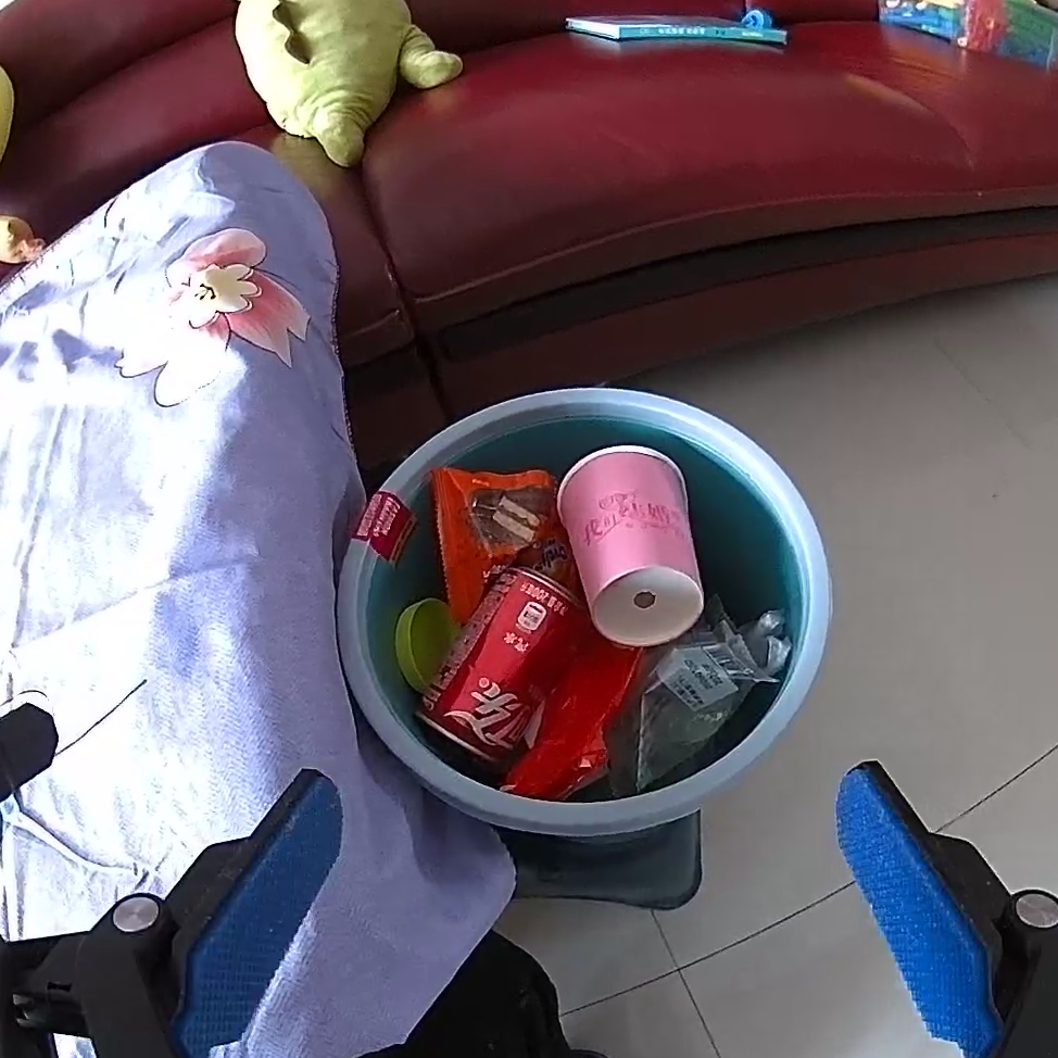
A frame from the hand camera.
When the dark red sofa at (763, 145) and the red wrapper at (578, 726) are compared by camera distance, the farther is the dark red sofa.
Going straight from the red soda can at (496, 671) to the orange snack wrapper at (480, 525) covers 0.079 m.
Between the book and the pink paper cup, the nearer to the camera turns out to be the pink paper cup.
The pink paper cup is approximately 0.057 m in width.
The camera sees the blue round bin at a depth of 0.303 m.
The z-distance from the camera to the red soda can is 0.320 m.
